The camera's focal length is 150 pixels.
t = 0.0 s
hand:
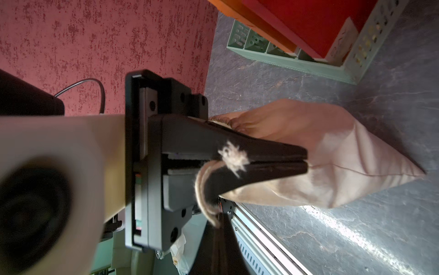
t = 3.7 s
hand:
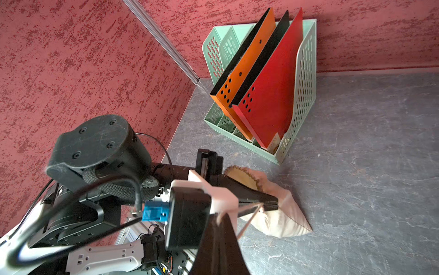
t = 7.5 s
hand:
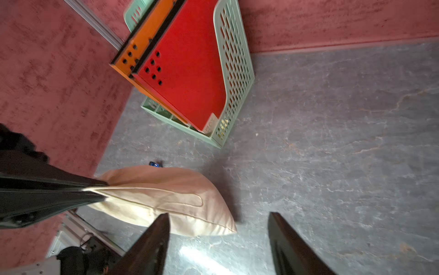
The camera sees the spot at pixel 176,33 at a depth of 25.8 cm.
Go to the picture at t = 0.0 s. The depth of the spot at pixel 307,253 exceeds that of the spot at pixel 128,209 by 24.8 cm.
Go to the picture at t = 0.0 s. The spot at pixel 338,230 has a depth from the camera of 29.9 cm.
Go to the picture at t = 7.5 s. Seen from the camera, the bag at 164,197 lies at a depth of 20.0 cm.
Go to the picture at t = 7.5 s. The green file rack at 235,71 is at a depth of 40.5 cm.
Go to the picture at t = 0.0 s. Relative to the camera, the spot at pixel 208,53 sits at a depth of 75.9 cm.
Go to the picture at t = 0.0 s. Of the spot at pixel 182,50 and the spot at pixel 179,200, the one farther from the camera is the spot at pixel 182,50.
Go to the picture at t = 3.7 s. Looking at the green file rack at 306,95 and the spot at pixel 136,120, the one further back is the spot at pixel 136,120.
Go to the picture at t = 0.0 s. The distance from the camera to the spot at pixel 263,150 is 8.2 cm.
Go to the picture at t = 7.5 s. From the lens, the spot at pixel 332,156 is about 37.2 cm away.
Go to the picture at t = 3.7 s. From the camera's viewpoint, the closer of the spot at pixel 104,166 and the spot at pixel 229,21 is the spot at pixel 104,166.
